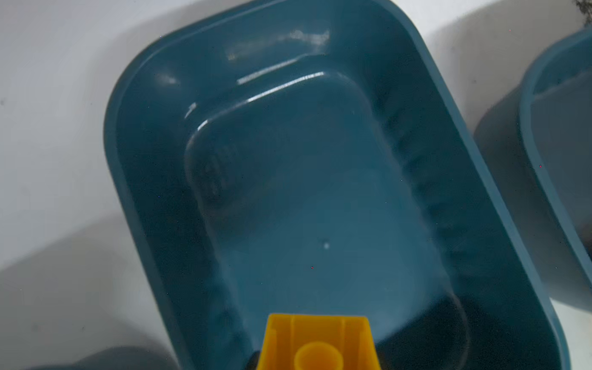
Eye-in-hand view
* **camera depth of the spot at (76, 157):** 20.4 centimeters
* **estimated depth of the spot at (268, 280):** 18.8 centimeters
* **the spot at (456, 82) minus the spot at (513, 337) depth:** 7.4 centimeters
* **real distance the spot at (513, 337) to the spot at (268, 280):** 14.2 centimeters
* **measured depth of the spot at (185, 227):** 17.7 centimeters
